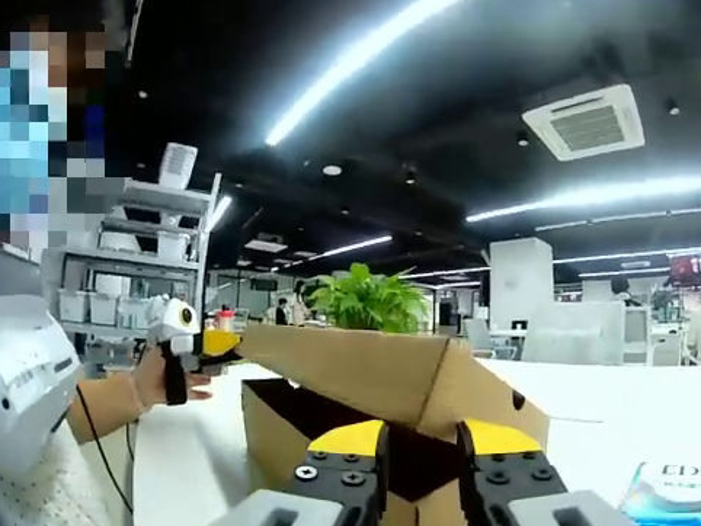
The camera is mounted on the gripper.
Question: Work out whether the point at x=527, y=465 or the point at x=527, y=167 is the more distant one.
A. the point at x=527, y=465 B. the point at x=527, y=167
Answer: B

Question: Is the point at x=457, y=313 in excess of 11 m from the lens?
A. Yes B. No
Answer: B

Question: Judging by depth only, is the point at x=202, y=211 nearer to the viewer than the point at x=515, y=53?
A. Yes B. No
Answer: B

